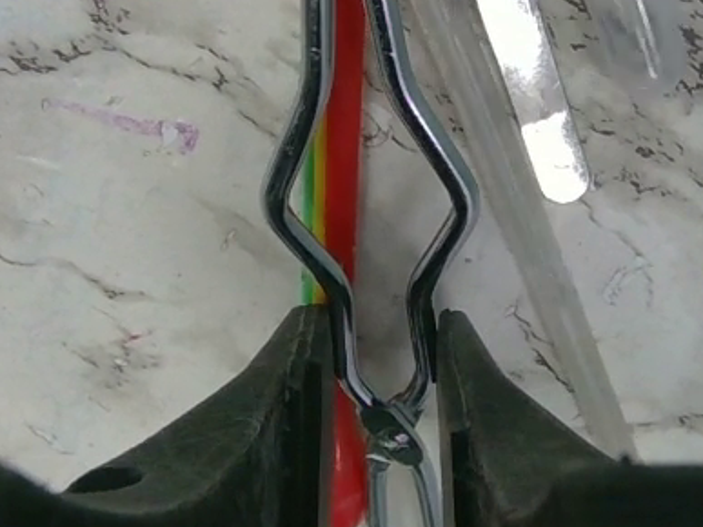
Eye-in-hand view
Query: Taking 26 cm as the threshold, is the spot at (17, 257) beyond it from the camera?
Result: No.
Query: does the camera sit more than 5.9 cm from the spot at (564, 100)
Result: Yes.
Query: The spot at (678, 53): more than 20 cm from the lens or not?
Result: No.
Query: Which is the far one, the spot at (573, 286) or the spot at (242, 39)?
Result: The spot at (573, 286).
